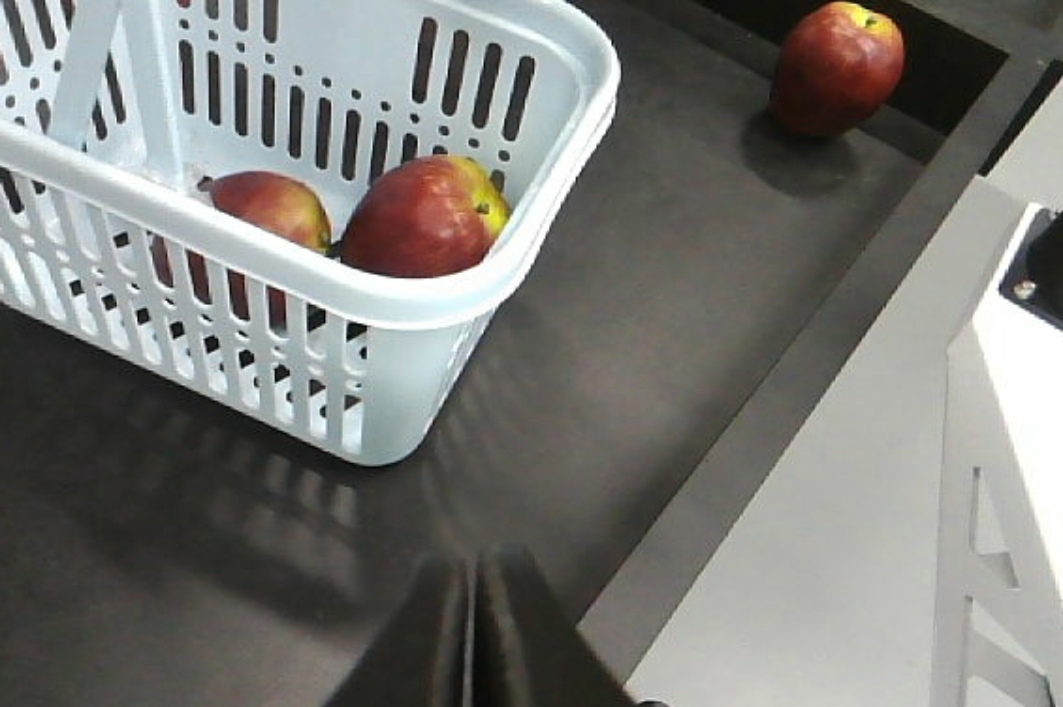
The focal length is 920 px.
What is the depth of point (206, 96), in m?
0.483
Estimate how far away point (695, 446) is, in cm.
46.9
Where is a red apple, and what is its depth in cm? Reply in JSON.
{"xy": [840, 70], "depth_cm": 57.6}
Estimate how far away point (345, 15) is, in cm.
42.3
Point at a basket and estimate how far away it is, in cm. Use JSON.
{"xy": [70, 100], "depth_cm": 42.5}
